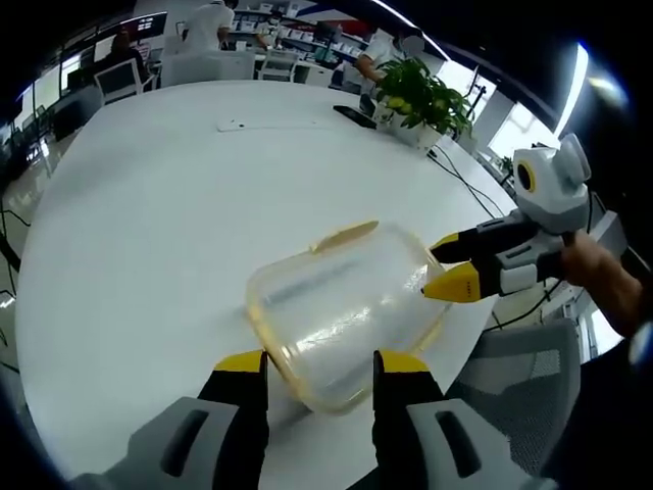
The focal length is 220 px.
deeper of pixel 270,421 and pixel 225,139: Pixel 225,139.
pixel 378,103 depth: 26.6 in.
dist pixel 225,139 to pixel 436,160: 28.1 in.
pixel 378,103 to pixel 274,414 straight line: 36.6 in.
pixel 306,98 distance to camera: 26.2 in.
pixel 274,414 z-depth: 5.5 in.
